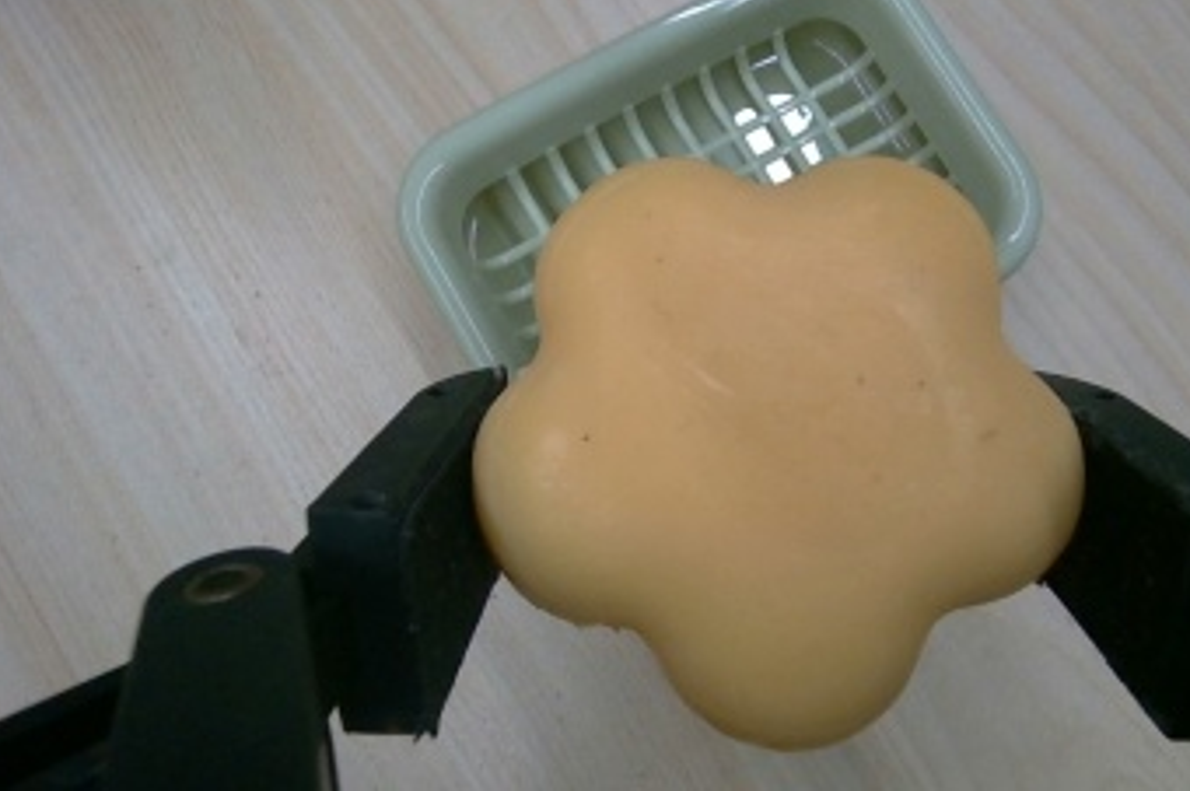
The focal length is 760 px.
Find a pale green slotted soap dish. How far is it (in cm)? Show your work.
Pixel: (803, 71)
Edges: (400, 209), (981, 100)
Size in pixels = √((981 − 400)² + (209 − 100)²) = 591 px
True size ≈ 12.4 cm
Depth = focal length × true size / size in pixels = 760 × 12.4 / 591 = 15.9 cm
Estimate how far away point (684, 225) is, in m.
0.07
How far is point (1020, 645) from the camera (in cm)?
17.8
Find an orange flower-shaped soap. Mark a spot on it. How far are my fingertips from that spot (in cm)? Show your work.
Where the fingertips would meet: pixel (752, 414), depth ≈ 11.2 cm
Orange flower-shaped soap: pixel (782, 470), depth ≈ 6.9 cm
Forward = object depth − fingertip depth = 6.9 − 11.2 = -4.3 cm
Right of the fingertips ≈ -0.1 cm
Down from the fingertips ≈ 0.3 cm
Distance = √(forward² + right² + down²) = √((-4.3)² + (-0.1)² + 0.3²) = 4.3 cm
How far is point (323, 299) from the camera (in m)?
0.18
